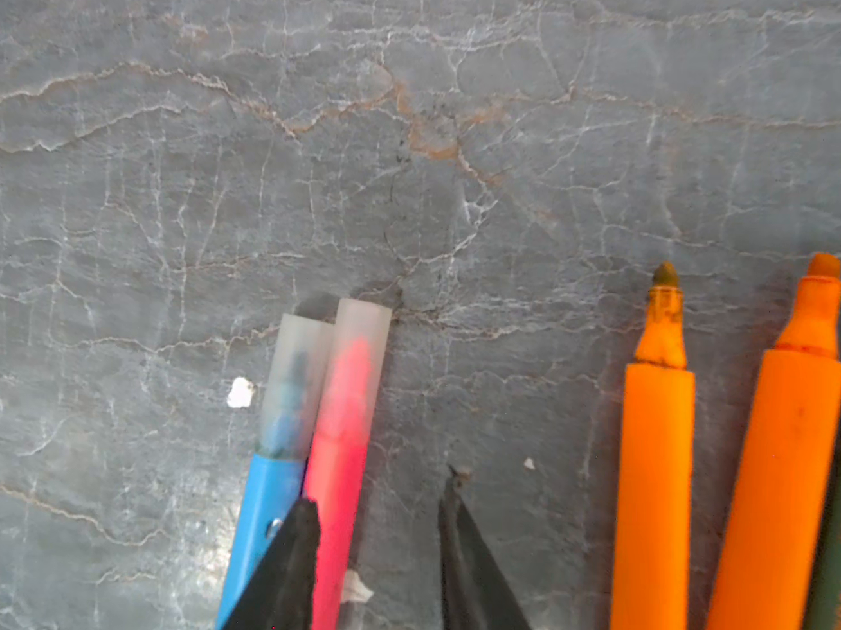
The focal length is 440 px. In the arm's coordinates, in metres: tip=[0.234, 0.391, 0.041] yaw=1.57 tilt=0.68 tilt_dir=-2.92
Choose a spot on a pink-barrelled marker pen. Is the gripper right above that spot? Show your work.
Pink-barrelled marker pen: at (339, 472)
Where the gripper would land: (387, 489)
Error right in the image ≈ -0.011 m
Error up in the image ≈ 0.006 m
Image right, in the arm's axes = (cos(yaw), sin(yaw)) = (cos(1.57), sin(1.57)) = (0.001, 1.000)
Image up, in the arm's axes = (-sin(yaw), cos(yaw)) = (-1.000, 0.001)
Move = error right × image right + error up × image up = -0.011 × (0.001, 1.000) + 0.006 × (-1.000, 0.001) = (-0.006, -0.011) m
Goal = tip + move = (0.234, 0.391) + (-0.006, -0.011) = (0.228, 0.380) m
Distance to move = √((-0.006)² + (-0.011)²) = 0.013 m
Lined up (within 0.02 m)? 0.013 < 0.02, so yes
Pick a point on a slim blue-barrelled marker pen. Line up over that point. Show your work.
Slim blue-barrelled marker pen: at (265, 507)
Where the gripper would land: (387, 489)
Error right in the image ≈ -0.030 m
Error up in the image ≈ -0.002 m
Image right, in the arm's axes = (cos(yaw), sin(yaw)) = (cos(1.57), sin(1.57)) = (0.001, 1.000)
Image up, in the arm's axes = (-sin(yaw), cos(yaw)) = (-1.000, 0.001)
Move = error right × image right + error up × image up = -0.030 × (0.001, 1.000) + (-0.002) × (-1.000, 0.001) = (0.002, -0.030) m
Goal = tip + move = (0.234, 0.391) + (0.002, -0.030) = (0.236, 0.361) m
Distance to move = √(0.002² + (-0.030)²) = 0.030 m
Already lined up (within 0.02 m)? 0.030 ≥ 0.02, so no
